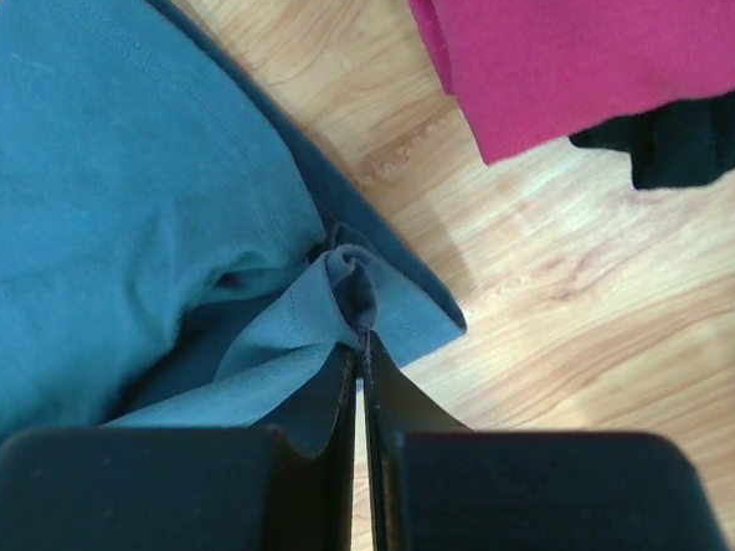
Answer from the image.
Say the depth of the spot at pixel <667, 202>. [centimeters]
17.3 centimeters from the camera.
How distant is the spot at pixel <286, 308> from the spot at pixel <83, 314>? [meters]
Roughly 0.129 meters in a straight line.
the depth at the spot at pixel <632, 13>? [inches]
Roughly 3.6 inches.
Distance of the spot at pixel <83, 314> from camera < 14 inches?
yes
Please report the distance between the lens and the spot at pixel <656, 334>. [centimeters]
19.4 centimeters, roughly.
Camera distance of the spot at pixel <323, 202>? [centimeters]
It's roughly 19.1 centimeters from the lens.
